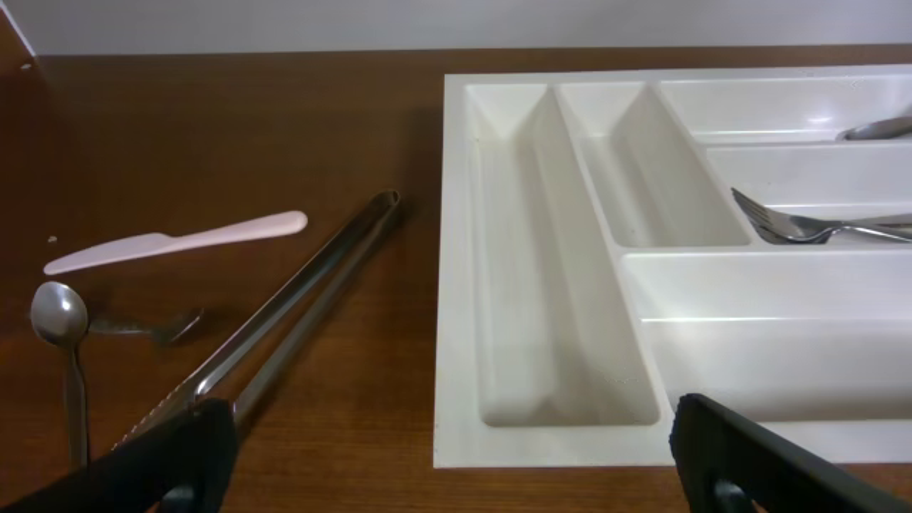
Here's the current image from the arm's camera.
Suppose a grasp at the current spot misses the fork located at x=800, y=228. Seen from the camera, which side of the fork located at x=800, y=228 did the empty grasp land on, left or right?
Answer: Left
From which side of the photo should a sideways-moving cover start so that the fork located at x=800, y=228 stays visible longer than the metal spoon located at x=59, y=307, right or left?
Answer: Left
